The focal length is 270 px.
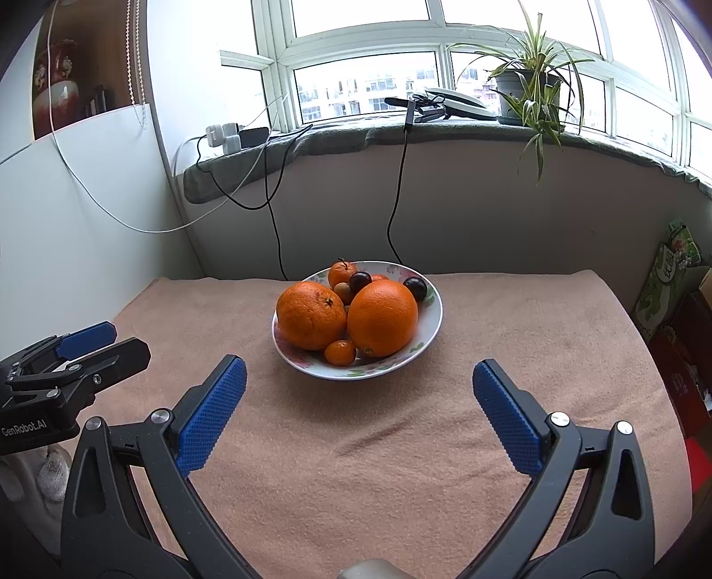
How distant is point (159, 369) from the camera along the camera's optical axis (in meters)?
0.276

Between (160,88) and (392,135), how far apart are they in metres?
0.557

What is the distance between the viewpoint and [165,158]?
0.471 metres

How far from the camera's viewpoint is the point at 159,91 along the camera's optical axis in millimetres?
390

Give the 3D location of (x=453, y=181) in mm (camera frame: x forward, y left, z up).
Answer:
(418, -160, 167)

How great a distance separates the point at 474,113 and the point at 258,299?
2.105 feet

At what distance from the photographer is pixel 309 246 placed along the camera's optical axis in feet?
1.735

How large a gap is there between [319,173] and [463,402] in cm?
40.8

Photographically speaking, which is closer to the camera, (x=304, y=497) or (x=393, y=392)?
(x=304, y=497)

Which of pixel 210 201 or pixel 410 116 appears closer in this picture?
pixel 410 116

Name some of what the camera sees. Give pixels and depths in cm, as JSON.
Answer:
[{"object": "white floral bowl", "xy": [434, 316], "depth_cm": 26.2}, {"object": "peach cloth", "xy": [511, 338], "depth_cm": 25.3}, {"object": "small tangerine", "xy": [342, 272], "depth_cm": 31.5}, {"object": "potted plant", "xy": [529, 94], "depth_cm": 27.4}, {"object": "kumquat", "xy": [339, 352], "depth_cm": 23.7}]

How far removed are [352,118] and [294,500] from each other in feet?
4.106

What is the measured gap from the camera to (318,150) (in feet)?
1.386

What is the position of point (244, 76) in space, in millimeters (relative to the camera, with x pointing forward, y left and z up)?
(787, 446, 805)

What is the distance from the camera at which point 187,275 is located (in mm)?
586

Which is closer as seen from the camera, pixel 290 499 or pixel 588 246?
pixel 290 499

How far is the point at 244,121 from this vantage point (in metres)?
0.853

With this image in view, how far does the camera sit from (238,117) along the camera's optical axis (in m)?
0.799
